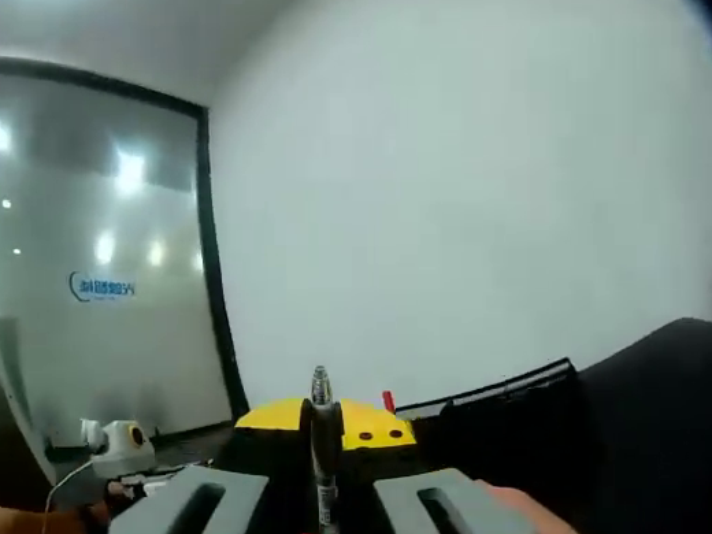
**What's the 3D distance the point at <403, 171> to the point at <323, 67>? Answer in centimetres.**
Close to 50.7 cm.

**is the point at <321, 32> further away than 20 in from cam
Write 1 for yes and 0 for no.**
1

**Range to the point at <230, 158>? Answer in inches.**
The camera is 40.7 in from the point at <230, 158>.

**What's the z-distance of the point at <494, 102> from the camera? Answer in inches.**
The camera is 19.6 in from the point at <494, 102>.

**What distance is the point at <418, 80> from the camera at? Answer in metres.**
I'd say 0.600 m.

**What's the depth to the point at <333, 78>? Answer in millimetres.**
It's 756 mm away.

